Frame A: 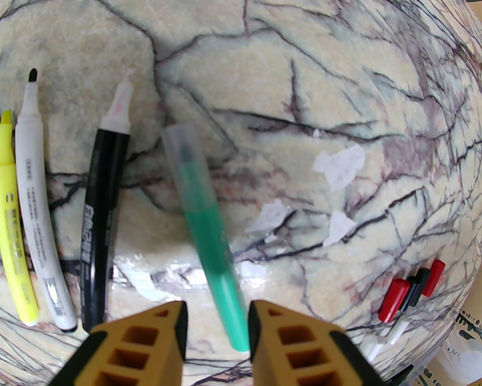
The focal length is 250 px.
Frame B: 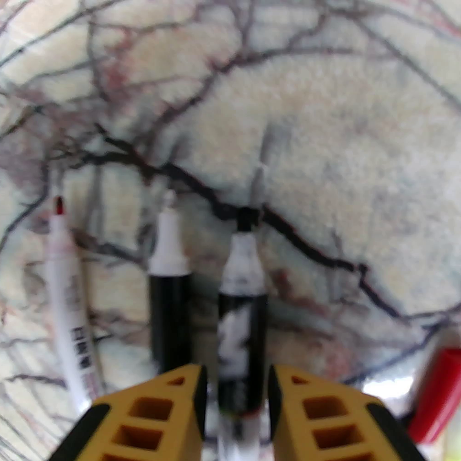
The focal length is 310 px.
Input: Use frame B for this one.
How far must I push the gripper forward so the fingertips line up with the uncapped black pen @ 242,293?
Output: The uncapped black pen @ 242,293: 0.8 centimeters.
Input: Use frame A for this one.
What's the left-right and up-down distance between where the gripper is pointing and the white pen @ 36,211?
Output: Adjust 7.6 centimeters left and 3.2 centimeters up.
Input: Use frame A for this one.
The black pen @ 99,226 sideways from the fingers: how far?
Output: 4.3 centimeters left, approximately.
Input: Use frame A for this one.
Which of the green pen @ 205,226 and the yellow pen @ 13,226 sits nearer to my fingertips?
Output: Go with the green pen.
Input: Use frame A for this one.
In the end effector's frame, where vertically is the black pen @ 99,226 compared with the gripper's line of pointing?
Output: That's 2.5 centimeters up, gripper frame.
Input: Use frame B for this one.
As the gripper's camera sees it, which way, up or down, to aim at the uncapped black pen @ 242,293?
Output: Up.
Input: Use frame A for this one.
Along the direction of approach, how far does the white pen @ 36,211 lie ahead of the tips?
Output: Roughly 1.5 centimeters.
